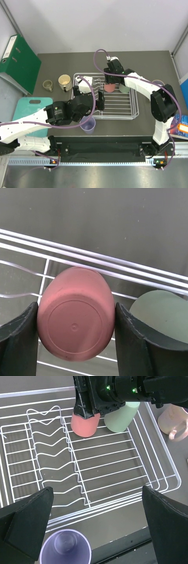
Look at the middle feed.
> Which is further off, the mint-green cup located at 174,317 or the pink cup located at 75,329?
the mint-green cup
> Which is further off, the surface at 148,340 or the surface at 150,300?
the surface at 150,300
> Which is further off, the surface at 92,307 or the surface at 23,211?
the surface at 23,211
